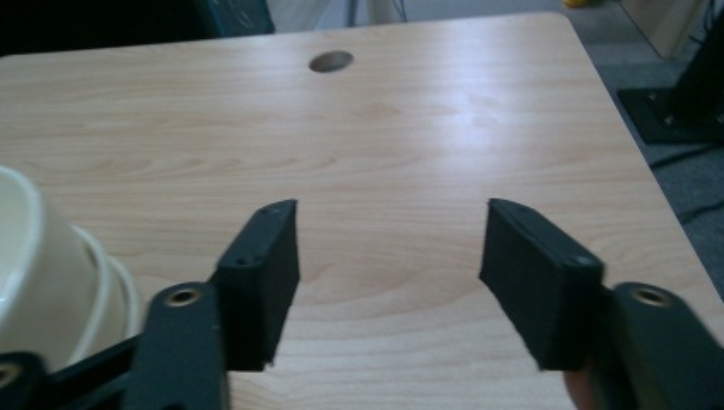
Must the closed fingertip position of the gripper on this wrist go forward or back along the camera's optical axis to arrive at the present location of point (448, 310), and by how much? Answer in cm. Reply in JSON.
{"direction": "forward", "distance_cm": 8.8}

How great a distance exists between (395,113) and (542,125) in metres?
0.118

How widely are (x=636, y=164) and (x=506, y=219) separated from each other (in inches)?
8.83

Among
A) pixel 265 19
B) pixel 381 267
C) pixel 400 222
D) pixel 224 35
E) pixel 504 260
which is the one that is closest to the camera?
pixel 504 260

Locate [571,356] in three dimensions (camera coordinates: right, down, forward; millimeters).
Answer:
(41, 30, 72)

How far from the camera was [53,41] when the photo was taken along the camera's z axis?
125.5 cm

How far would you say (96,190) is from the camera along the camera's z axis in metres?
0.307

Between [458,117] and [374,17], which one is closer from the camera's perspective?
[458,117]

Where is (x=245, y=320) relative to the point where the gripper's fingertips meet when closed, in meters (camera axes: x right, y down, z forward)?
(-0.031, 0.016, -0.041)

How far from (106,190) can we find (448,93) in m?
0.304

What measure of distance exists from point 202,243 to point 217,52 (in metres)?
0.309

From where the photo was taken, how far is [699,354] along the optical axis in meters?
0.053

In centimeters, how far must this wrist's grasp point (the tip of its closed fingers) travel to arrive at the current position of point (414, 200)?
14.5

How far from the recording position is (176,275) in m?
0.238

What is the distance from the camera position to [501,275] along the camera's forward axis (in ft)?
0.295

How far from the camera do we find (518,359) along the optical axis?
0.179 meters

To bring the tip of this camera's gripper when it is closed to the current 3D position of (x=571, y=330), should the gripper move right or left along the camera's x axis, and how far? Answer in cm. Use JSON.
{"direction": "right", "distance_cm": 3.1}

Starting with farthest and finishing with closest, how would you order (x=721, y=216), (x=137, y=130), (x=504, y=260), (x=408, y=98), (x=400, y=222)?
(x=721, y=216)
(x=137, y=130)
(x=408, y=98)
(x=400, y=222)
(x=504, y=260)

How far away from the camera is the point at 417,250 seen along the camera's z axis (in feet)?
0.746

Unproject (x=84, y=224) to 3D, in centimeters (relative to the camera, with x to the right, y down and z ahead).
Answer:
(-21.1, 1.5, 28.1)

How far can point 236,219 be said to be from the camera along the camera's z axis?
26.5 cm

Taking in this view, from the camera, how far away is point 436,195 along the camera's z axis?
255mm

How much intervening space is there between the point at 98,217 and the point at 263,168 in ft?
0.431

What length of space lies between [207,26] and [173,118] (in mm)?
1266

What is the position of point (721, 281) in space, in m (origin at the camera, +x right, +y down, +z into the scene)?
(0.826, 0.175, 0.847)

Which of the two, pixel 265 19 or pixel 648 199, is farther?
pixel 265 19

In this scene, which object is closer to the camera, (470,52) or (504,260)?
(504,260)
